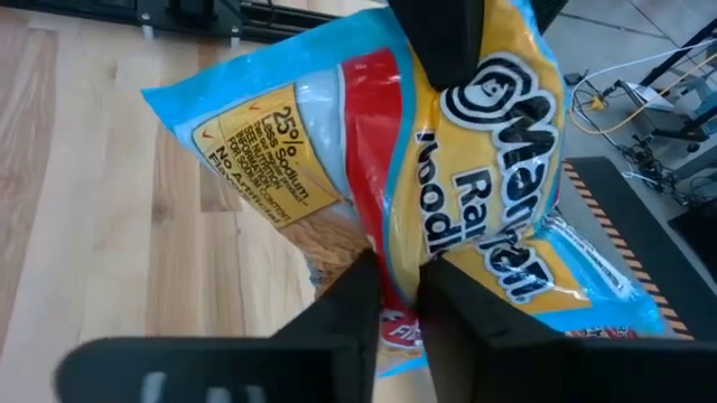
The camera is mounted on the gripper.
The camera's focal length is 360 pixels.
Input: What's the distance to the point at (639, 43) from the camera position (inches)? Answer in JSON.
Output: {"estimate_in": 146.0}
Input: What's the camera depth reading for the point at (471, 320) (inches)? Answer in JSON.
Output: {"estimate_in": 2.5}
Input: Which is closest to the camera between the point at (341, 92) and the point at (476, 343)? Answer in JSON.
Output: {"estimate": "point at (476, 343)"}
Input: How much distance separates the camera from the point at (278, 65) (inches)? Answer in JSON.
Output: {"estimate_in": 3.9}
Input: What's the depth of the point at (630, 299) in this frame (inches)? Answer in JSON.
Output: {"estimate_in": 4.5}
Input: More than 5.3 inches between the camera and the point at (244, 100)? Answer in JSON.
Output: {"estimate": false}
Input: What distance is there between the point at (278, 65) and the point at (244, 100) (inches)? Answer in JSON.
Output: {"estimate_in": 0.5}
